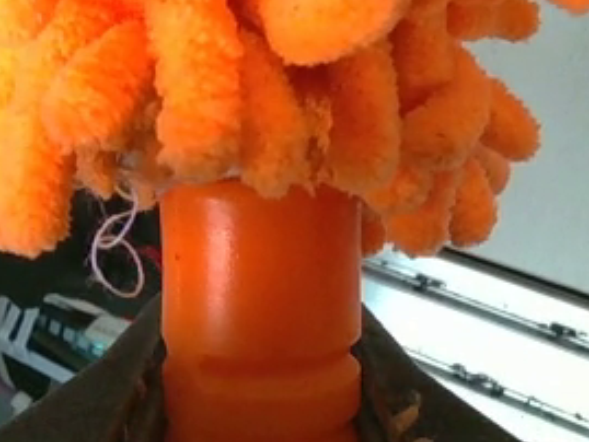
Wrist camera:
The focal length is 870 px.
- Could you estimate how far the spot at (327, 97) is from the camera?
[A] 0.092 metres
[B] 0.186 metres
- [A]
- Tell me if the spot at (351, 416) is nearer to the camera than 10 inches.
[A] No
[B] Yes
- [B]
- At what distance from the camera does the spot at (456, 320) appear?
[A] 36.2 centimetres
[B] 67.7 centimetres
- [A]
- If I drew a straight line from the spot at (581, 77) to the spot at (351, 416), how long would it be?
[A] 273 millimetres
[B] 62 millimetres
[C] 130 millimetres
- [A]
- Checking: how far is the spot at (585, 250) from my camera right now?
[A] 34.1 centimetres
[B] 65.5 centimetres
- [A]
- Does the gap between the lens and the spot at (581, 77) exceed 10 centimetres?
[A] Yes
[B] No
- [A]
